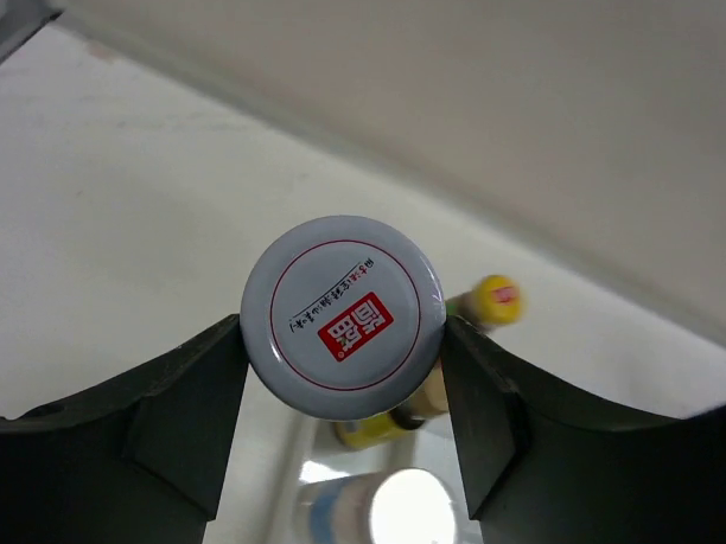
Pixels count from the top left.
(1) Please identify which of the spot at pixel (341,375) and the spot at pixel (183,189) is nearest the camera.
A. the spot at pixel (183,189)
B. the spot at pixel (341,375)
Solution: B. the spot at pixel (341,375)
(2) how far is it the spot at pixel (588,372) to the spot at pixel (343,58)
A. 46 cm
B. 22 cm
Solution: A. 46 cm
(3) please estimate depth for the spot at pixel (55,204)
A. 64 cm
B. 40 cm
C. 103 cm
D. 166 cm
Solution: B. 40 cm
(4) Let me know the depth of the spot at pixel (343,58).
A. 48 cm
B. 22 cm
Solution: A. 48 cm
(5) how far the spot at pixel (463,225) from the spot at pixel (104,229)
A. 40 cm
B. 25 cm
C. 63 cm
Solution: A. 40 cm
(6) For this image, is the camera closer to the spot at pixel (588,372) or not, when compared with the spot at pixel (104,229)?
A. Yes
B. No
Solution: B. No
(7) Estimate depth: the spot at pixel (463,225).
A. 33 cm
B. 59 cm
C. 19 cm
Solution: B. 59 cm
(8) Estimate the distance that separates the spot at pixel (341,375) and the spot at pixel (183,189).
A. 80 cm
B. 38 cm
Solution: B. 38 cm
